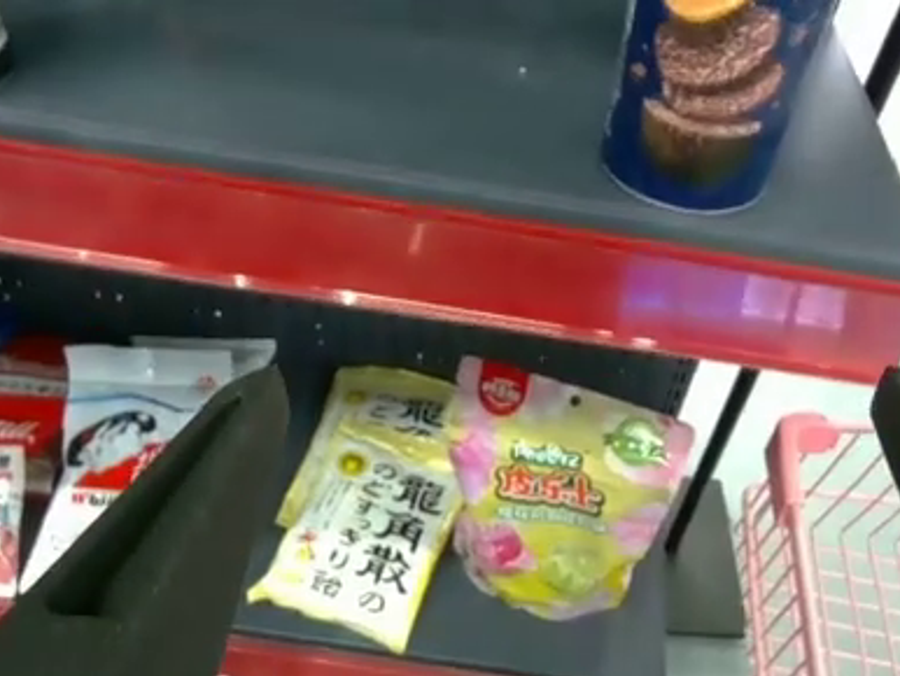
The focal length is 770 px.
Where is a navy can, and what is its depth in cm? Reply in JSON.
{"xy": [719, 54], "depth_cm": 24.7}
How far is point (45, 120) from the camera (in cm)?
28.0
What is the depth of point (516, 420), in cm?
54.3
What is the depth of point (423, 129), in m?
0.308
